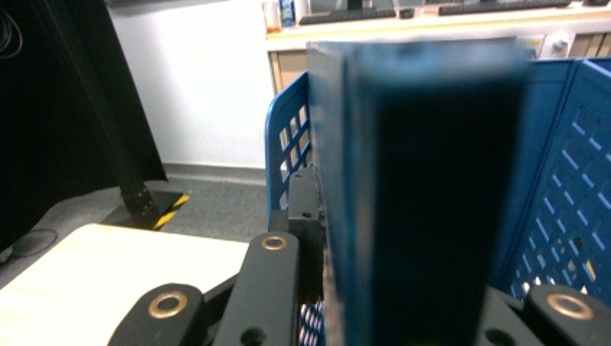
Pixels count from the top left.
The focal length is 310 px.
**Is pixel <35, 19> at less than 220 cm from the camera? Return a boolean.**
True

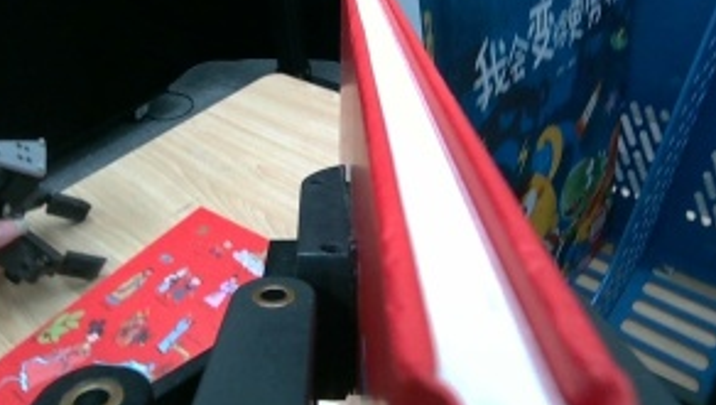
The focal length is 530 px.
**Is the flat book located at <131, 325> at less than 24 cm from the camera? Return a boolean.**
False

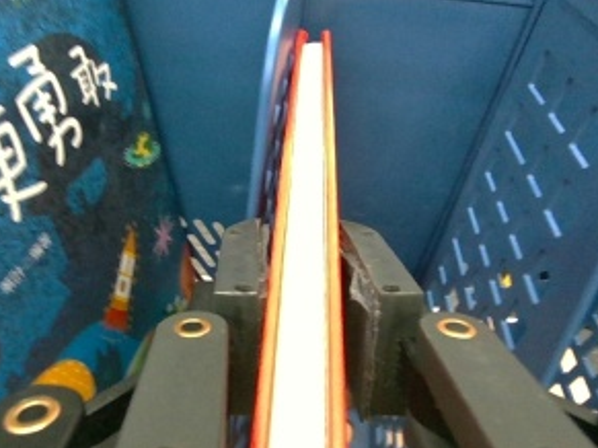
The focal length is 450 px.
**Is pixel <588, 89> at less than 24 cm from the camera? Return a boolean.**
True

